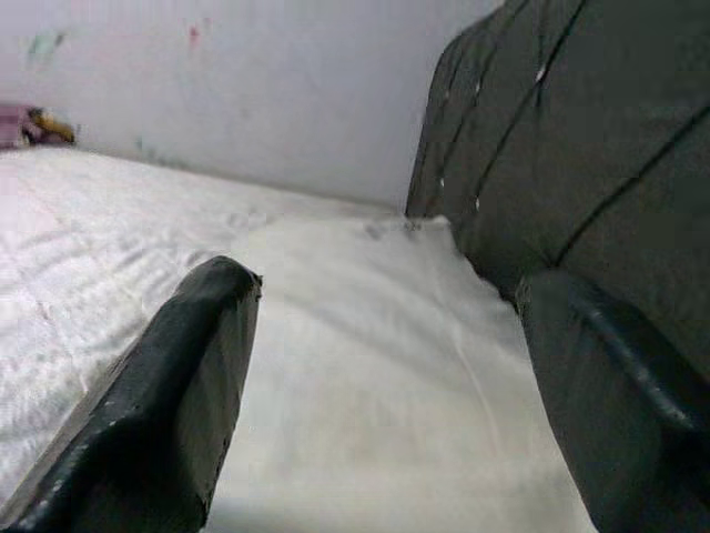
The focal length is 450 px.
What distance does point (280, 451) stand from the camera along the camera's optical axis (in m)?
0.188

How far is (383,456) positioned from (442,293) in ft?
0.538

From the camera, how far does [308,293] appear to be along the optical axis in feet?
0.992

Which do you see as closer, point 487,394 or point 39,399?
point 487,394

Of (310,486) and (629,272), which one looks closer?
(310,486)

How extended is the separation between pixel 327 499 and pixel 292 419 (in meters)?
0.043

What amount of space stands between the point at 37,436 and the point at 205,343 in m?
0.389

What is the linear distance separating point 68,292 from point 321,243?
0.381 meters

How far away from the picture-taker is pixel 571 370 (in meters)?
0.079

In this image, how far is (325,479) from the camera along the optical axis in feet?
0.573

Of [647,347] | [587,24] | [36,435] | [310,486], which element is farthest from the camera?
[587,24]

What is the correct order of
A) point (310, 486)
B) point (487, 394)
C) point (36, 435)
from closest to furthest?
1. point (310, 486)
2. point (487, 394)
3. point (36, 435)

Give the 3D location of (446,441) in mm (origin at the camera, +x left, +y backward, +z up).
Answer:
(-38, -187, -74)

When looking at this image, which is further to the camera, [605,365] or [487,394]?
[487,394]

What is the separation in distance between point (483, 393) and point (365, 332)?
0.073m

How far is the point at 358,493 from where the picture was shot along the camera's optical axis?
16.8cm

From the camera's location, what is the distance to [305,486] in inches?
6.78

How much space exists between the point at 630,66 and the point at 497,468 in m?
0.338

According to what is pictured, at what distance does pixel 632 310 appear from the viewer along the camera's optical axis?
74 millimetres

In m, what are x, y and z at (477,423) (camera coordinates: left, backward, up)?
(-0.054, -0.197, -0.071)

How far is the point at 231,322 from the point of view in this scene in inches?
3.11

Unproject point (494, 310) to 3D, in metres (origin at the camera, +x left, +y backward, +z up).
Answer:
(-0.104, -0.338, -0.036)

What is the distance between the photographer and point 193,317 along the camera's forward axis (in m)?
0.070
